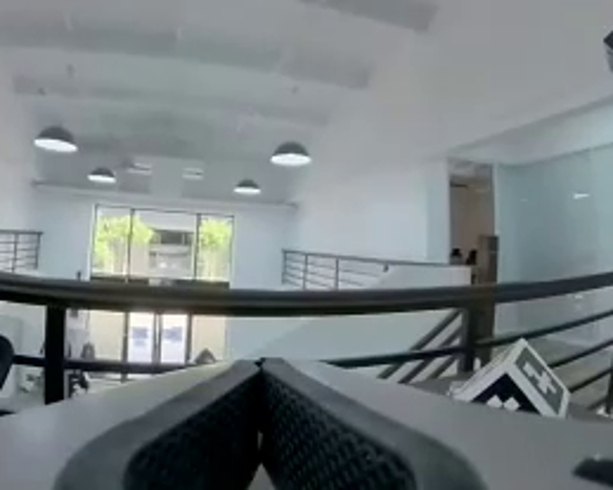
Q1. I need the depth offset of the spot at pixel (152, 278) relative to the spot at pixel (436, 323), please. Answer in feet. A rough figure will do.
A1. About 13 ft

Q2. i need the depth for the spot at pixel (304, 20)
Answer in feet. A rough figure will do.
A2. About 12 ft

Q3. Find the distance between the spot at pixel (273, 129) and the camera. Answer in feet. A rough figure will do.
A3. About 22 ft

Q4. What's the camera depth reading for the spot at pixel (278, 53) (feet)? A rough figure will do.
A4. About 15 ft

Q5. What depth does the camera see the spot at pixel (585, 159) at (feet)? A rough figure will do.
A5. About 13 ft

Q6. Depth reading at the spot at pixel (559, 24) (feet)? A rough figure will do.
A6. About 8 ft

